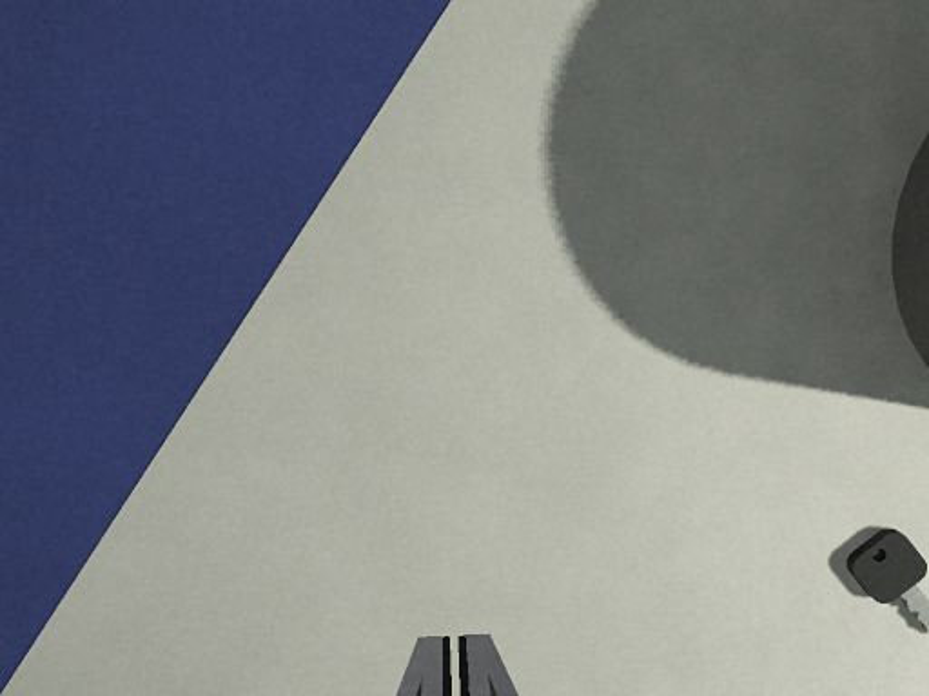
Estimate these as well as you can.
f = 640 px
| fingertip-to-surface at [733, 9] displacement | right by 0.072 meters / up by 0.122 meters / forward by 0.079 meters |
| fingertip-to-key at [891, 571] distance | 0.154 meters |
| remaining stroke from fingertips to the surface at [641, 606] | 0.087 meters |
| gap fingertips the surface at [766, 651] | 0.140 meters |
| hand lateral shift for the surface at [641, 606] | right by 0.056 meters |
